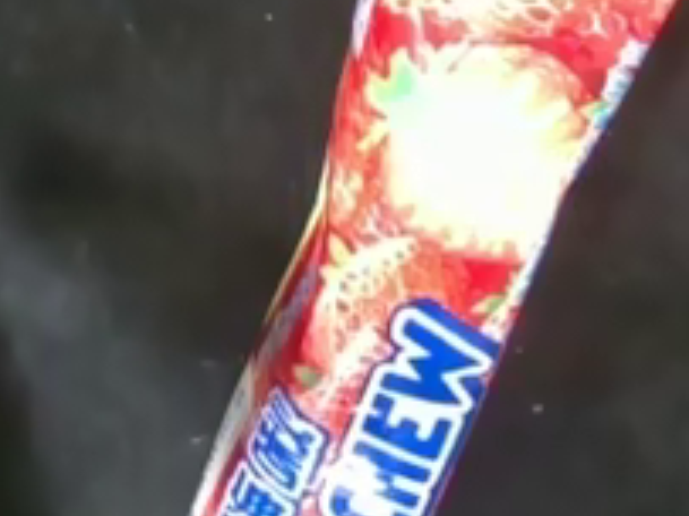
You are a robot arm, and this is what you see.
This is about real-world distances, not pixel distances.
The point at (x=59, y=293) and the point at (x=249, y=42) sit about 4 centimeters from each other.
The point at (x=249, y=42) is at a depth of 12 centimeters.
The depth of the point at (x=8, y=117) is 13 centimeters.
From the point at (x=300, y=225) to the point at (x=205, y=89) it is 2 centimeters.
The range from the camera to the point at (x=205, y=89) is 13 centimeters.
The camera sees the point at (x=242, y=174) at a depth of 13 centimeters.
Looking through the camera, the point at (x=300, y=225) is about 13 centimeters away.
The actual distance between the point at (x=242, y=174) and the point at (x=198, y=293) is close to 2 centimeters.
